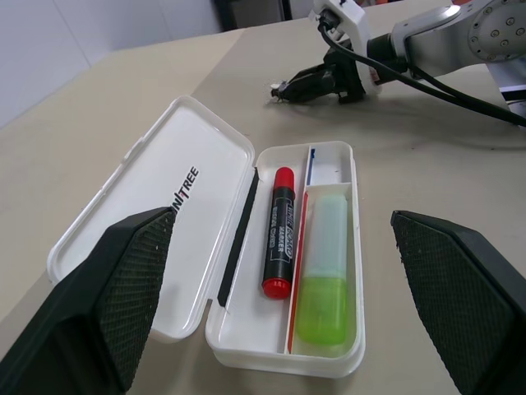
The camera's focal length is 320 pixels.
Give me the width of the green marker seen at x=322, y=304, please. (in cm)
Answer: ~2.8 cm
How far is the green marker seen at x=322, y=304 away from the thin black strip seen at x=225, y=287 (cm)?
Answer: ~6.9 cm
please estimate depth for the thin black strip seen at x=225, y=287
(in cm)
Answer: ~22.4 cm
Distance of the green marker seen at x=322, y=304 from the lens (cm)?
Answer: ~19.2 cm
